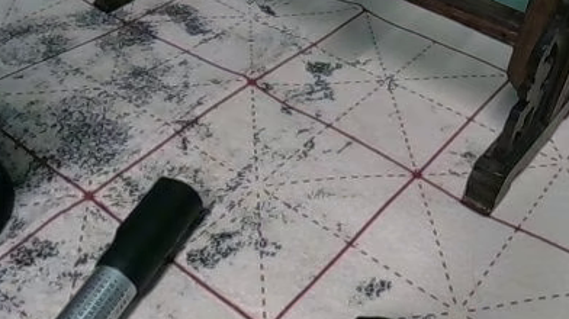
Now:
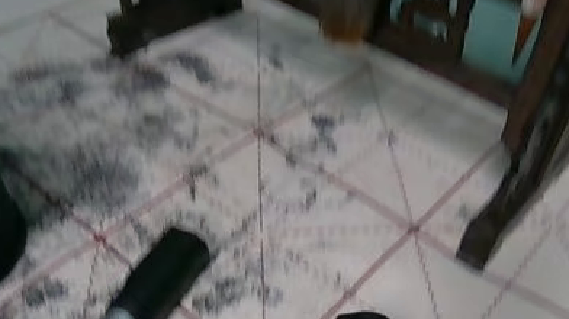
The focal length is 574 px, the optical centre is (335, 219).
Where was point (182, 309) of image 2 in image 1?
[176, 264]
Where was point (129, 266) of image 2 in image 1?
[120, 222]
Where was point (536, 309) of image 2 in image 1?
[547, 252]
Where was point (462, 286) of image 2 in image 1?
[469, 231]
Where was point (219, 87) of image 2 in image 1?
[210, 37]
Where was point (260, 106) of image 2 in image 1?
[253, 55]
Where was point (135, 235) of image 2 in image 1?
[126, 191]
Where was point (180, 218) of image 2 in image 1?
[172, 171]
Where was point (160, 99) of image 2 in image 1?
[148, 51]
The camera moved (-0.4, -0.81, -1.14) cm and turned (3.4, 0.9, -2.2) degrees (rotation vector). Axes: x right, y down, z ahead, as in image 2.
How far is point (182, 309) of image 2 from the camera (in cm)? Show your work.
Match in image 1: (176, 264)
Lens distortion: small
With the camera's turn undone = (176, 264) rotated by (-3.4, -0.9, 2.2) degrees = (163, 292)
Shift in x = 163 - 182 = -19 px
Pixels from centre = 163 - 335 = -172 px
Depth = (focal length * move right - pixels from centre * move ahead) / shift = (574 * (-0.4) - (-172) * (-1.14)) / (-19) = (-229.6 - 196.08) / (-19) = -425.68 / (-19) = 22.4 cm
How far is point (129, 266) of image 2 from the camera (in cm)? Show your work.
Match in image 1: (120, 222)
Lens distortion: small
With the camera's turn undone = (120, 222) rotated by (-3.4, -0.9, 2.2) degrees = (109, 248)
Shift in x = 109 - 129 = -20 px
Pixels from centre = 109 - 335 = -226 px
Depth = (focal length * move right - pixels from centre * move ahead) / shift = (574 * (-0.4) - (-226) * (-1.14)) / (-20) = (-229.6 - 257.64) / (-20) = -487.24 / (-20) = 24.4 cm
